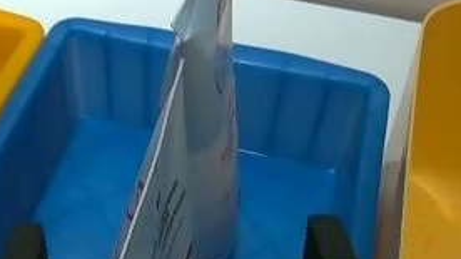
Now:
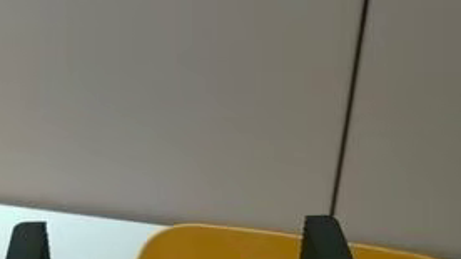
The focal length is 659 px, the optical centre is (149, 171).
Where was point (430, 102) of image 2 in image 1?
out of view
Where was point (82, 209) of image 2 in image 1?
out of view
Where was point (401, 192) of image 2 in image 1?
out of view
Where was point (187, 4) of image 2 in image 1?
out of view
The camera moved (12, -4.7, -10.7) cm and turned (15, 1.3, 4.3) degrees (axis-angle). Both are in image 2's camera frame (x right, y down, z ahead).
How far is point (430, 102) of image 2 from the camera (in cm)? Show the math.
In image 1: out of view, so can't triangulate
Depth by eye ≈ 48.0 cm
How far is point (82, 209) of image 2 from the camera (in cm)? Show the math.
In image 1: out of view, so can't triangulate
Depth by eye ≈ 63.2 cm
